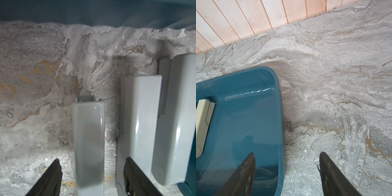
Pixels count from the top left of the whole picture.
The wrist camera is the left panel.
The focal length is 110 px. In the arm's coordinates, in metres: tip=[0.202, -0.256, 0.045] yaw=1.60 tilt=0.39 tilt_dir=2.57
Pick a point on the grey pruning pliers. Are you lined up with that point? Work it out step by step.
Grey pruning pliers: at (139, 118)
Going straight down, the gripper lands at: (93, 161)
Error right in the picture ≈ 0.041 m
Error up in the picture ≈ 0.034 m
Picture right, in the arm's axes = (cos(yaw), sin(yaw)) = (cos(1.60), sin(1.60)) = (-0.029, 1.000)
Picture up, in the arm's axes = (-sin(yaw), cos(yaw)) = (-1.000, -0.029)
Move = error right * picture right + error up * picture up = 0.041 * (-0.029, 1.000) + 0.034 * (-1.000, -0.029) = (-0.035, 0.040) m
Goal = tip + move = (0.202, -0.256) + (-0.035, 0.040) = (0.167, -0.216) m
Distance to move = sqrt((-0.035)^2 + 0.040^2) = 0.053 m
Lined up (within 0.02 m)? 0.053 >= 0.02, so no
